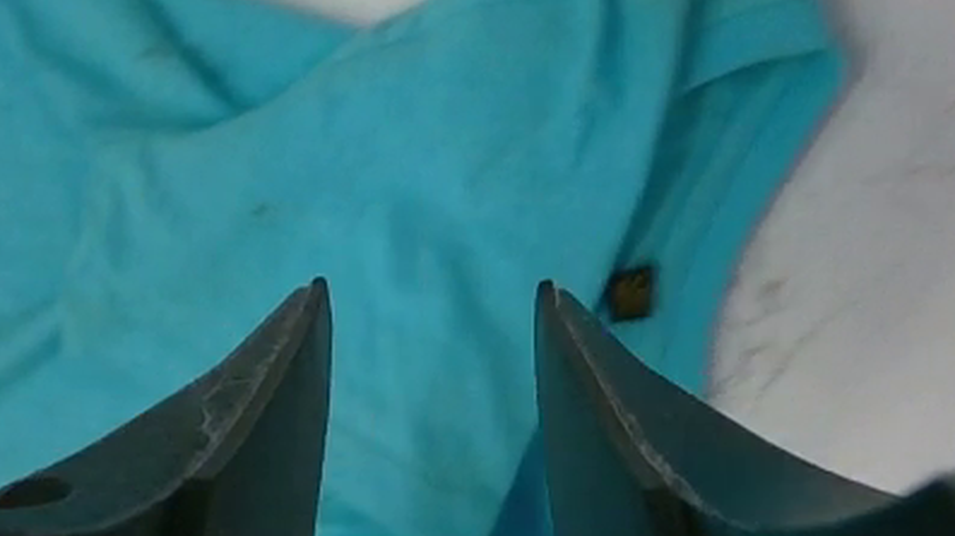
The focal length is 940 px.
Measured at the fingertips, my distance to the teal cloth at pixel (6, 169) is twenty-six centimetres.
